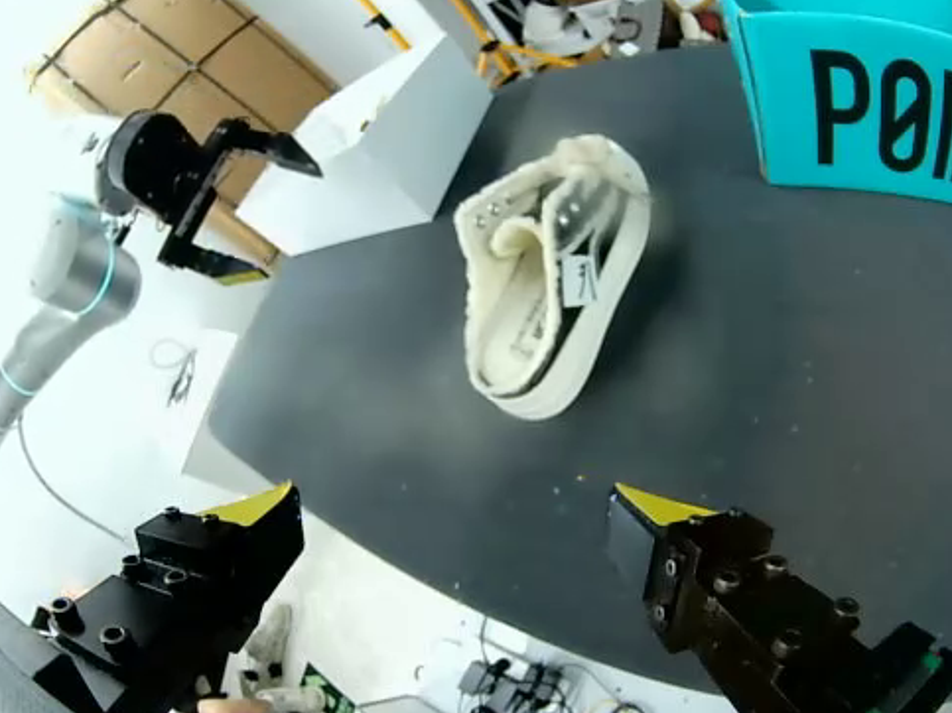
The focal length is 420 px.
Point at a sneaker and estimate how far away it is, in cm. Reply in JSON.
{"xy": [554, 235], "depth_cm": 25.2}
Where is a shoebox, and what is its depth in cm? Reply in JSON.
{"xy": [387, 146], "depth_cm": 44.0}
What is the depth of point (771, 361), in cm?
21.0
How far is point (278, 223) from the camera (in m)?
0.627
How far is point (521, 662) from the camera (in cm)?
70.8
